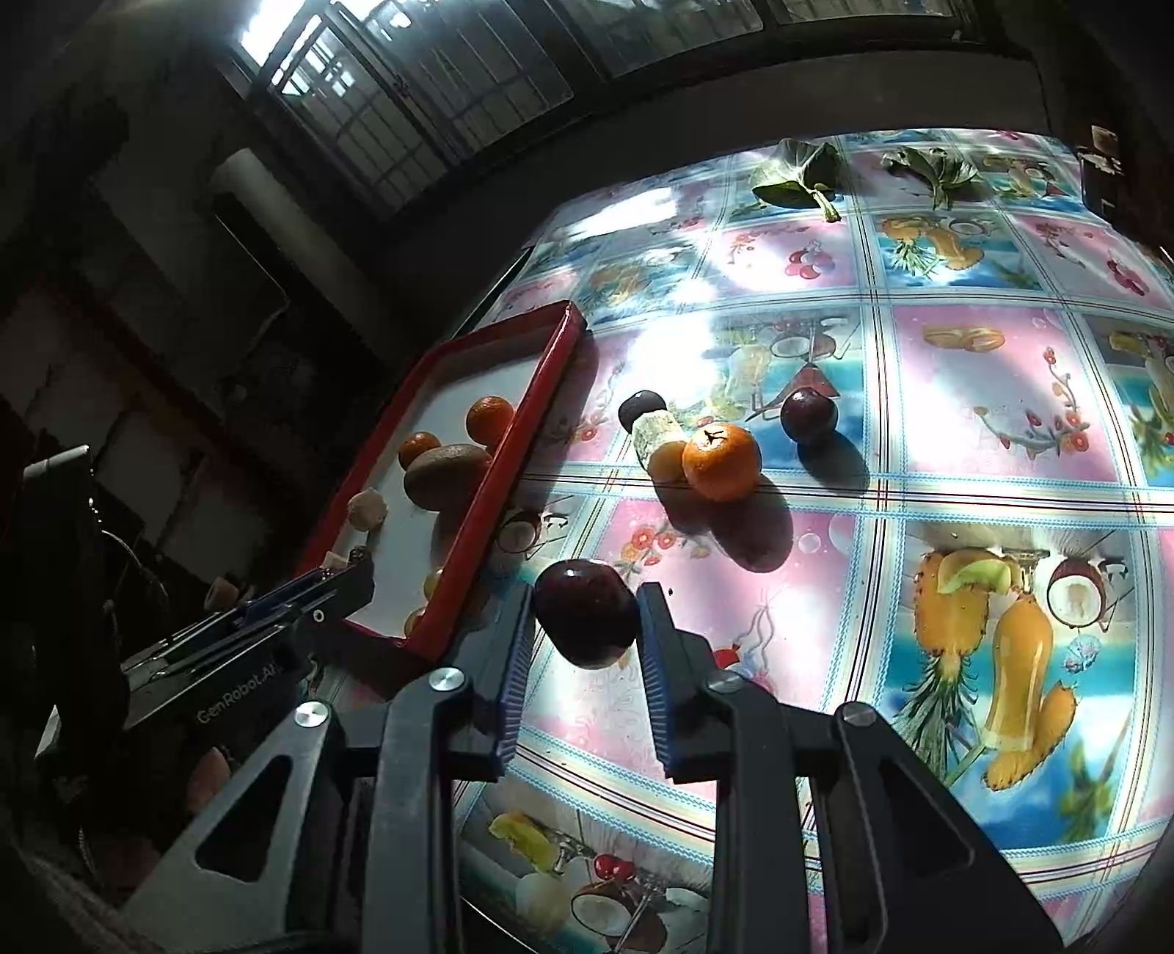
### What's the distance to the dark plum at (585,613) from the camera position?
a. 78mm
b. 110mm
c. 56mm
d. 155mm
b

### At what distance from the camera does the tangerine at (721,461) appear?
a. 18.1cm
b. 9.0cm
a

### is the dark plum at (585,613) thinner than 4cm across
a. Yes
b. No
a

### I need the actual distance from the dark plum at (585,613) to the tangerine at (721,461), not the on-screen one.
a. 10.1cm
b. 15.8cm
a

